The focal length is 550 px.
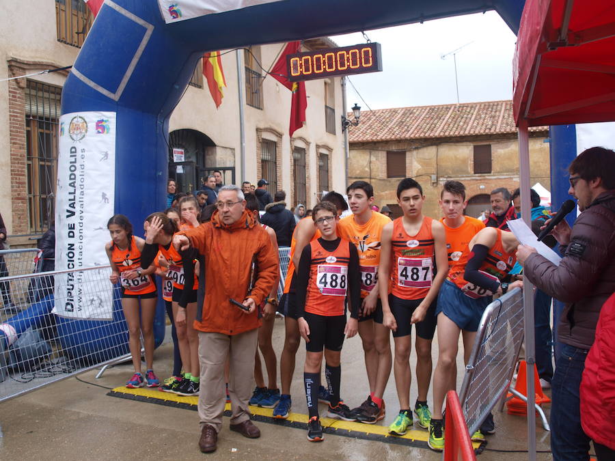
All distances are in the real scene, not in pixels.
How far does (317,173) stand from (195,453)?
1821cm

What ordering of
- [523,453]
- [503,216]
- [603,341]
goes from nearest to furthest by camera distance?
[603,341]
[523,453]
[503,216]

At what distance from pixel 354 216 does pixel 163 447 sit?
7.80 feet

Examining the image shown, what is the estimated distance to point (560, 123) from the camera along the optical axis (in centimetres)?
340

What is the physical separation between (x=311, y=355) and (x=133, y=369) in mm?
2631

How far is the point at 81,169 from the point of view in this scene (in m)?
6.00

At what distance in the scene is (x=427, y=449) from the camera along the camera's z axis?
12.9 feet

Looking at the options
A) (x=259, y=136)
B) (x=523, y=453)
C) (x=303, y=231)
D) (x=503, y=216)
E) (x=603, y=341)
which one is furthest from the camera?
(x=259, y=136)

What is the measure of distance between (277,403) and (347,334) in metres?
0.94

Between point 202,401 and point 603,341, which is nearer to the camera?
point 603,341

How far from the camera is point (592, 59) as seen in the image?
2938 millimetres

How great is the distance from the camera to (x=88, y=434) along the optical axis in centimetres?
429

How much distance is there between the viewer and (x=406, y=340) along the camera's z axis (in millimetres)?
4270

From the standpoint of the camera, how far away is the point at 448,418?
2.28 m

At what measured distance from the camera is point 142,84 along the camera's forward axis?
6.11m

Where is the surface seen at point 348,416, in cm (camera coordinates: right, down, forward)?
(34, 154, 452)

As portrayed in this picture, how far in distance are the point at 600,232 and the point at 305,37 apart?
4393 mm

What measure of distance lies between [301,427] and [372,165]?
33.1 m

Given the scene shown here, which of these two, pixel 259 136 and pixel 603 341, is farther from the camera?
pixel 259 136

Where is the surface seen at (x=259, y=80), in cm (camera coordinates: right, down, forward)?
(-154, -478, 1744)

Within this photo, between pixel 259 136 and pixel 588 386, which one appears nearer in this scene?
pixel 588 386

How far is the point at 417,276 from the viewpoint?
169 inches

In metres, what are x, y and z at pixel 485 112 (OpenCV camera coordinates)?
(12.10, -8.04, 37.12)
